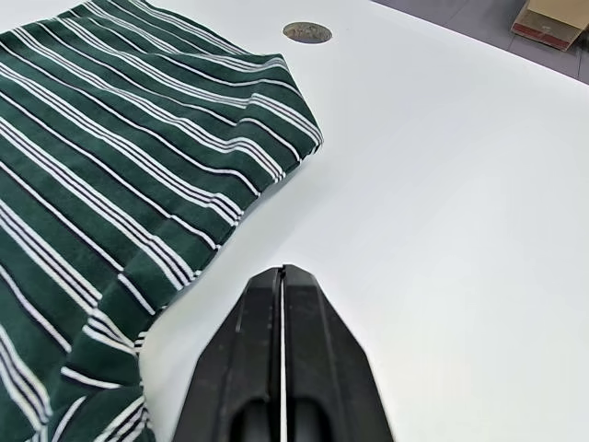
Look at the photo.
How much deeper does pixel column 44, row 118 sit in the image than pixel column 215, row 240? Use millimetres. Around 60 millimetres.
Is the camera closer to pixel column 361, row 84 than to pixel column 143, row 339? No.
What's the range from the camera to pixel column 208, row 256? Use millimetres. Around 149 millimetres.
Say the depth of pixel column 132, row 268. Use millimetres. Around 140 millimetres.
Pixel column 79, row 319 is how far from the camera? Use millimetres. Around 137 millimetres.
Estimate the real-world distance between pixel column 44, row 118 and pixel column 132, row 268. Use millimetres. Around 170 millimetres.
